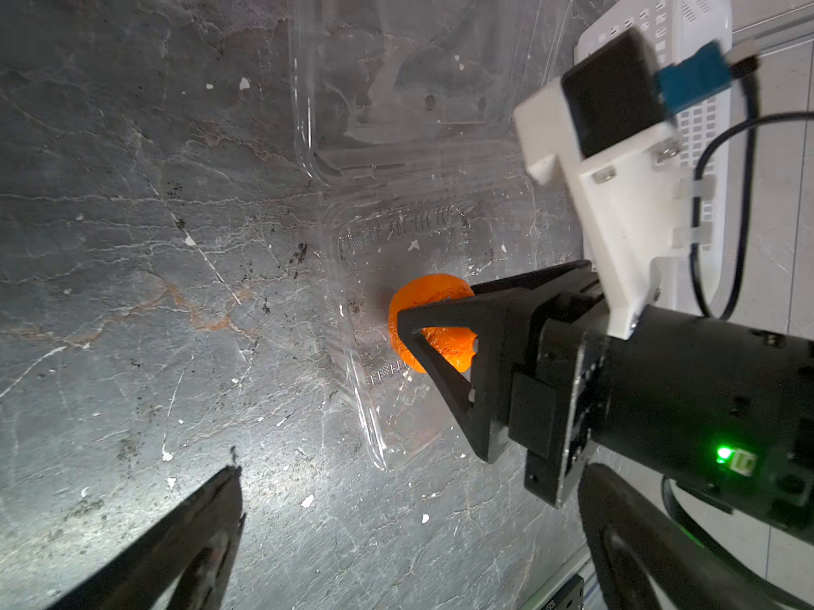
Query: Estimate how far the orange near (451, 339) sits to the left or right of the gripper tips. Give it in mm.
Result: 20 millimeters right
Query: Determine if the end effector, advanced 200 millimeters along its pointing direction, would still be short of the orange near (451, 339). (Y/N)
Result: N
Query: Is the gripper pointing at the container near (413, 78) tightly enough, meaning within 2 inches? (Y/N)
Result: N
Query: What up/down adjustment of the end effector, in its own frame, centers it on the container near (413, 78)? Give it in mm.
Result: 106 millimeters up
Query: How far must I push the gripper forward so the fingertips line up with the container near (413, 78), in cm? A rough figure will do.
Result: 22 centimeters
